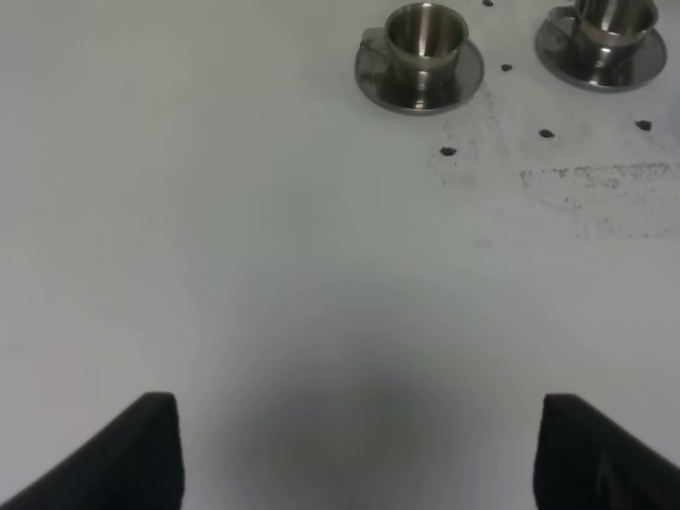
Of the spot at pixel [580, 85] and the spot at pixel [293, 486], the shallower in depth is the spot at pixel [293, 486].
The distance from the spot at pixel [580, 85] to the spot at pixel [234, 387] is 12 inches.
The distance from the camera to the spot at pixel [210, 87] comes out to 18 inches.
In the real scene, the spot at pixel [604, 181] and the spot at pixel [373, 342] are separated by 7 inches, point to point.
The estimated depth of the spot at pixel [460, 406] from the camera is 13 inches.
The spot at pixel [604, 181] is at a depth of 16 inches.
